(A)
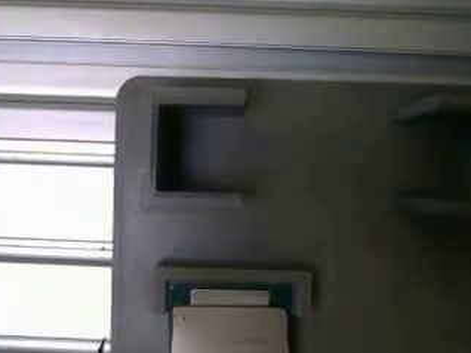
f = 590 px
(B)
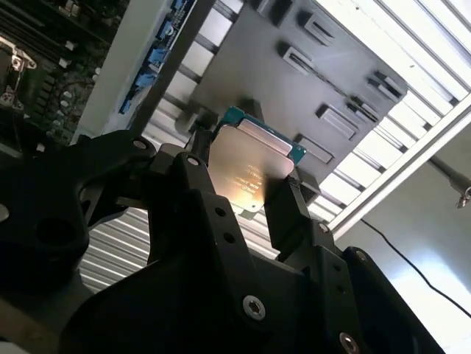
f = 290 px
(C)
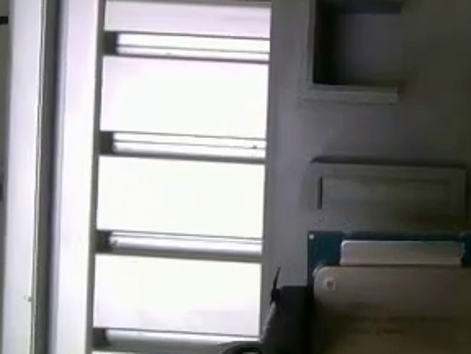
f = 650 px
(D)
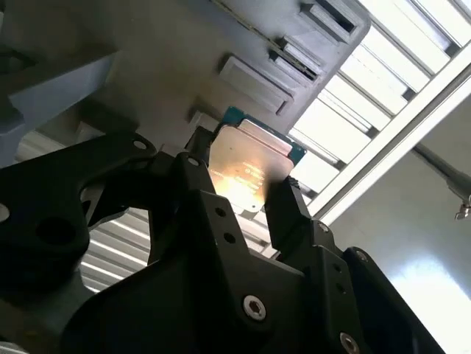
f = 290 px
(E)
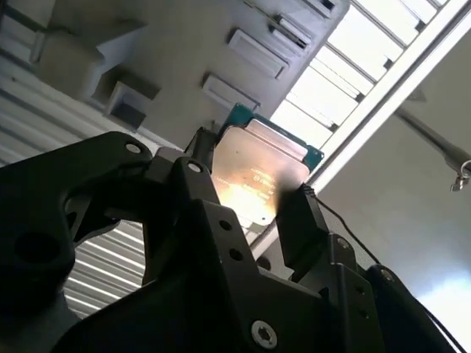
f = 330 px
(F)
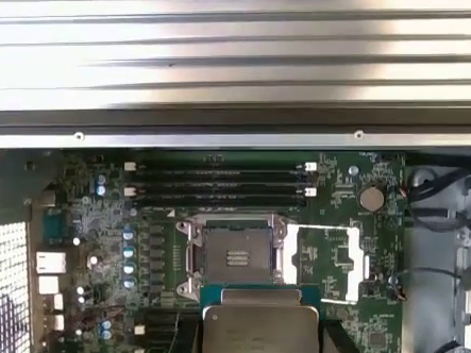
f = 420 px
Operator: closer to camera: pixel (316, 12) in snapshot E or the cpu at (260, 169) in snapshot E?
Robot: The cpu at (260, 169) in snapshot E
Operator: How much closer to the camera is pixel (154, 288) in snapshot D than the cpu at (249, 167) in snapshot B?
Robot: 73 millimeters
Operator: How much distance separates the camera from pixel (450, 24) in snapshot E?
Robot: 303 millimeters
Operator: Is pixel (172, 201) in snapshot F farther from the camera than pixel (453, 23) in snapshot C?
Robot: Yes
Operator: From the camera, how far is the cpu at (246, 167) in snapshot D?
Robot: 141 millimeters
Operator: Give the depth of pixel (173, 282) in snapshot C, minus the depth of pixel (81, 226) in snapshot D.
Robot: 207 millimeters
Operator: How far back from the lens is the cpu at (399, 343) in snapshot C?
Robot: 153 millimeters
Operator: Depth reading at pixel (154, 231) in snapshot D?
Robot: 102 millimeters
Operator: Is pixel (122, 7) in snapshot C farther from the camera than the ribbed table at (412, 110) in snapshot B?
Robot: No
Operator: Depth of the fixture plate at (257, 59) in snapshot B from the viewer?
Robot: 335 millimeters
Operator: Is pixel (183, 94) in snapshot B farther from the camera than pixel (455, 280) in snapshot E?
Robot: No
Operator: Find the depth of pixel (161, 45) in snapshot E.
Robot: 310 millimeters
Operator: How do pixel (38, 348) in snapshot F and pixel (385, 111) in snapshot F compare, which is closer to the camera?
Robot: Pixel (385, 111) in snapshot F
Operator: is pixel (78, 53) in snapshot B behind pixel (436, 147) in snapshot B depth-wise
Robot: No
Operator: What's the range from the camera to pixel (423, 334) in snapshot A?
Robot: 229 millimeters
